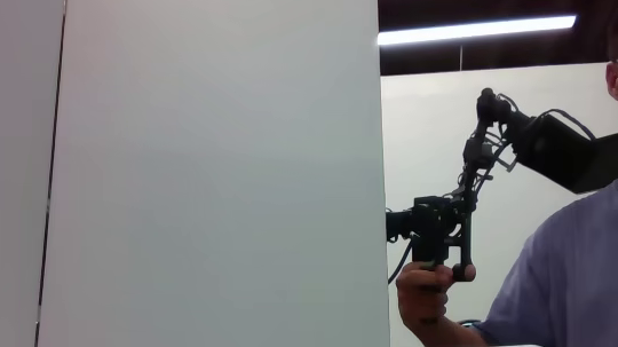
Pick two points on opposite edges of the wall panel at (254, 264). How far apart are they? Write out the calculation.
Actual size ≈ 39.1 cm
Opposite edges: (46, 264), (386, 264)
Apparent size = 386 - 46 = 340 px
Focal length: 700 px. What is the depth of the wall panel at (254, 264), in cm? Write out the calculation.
Depth = focal length × actual size / apparent size = 700 × 39.1 / 340 = 80.5 cm
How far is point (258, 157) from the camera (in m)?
0.84
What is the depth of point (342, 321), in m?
0.80
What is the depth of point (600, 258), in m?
1.03
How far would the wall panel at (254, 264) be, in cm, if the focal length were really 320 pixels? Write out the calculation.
Depth = focal length × actual size / apparent size = 320 × 39.1 / 340 = 36.8 cm
